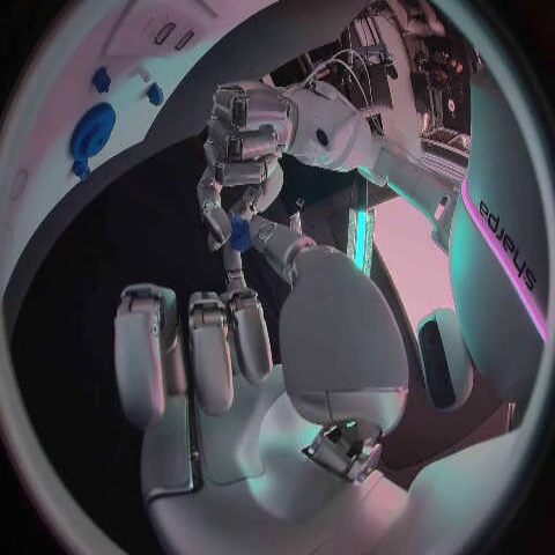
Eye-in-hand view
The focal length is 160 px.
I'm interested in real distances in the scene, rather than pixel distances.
Operator: How far are pixel x=356, y=251 and pixel x=356, y=227 from each other?
Robot: 95 millimeters.
Operator: Tell me how far into the scene pixel x=356, y=227 sits, measured from the camera.
Robot: 675 millimeters.
Operator: Camera-to-pixel x=356, y=251 range?
Robot: 693 millimeters.
Operator: Work out how far pixel x=365, y=231 is from the camera's viewpoint.
Robot: 654 millimeters.
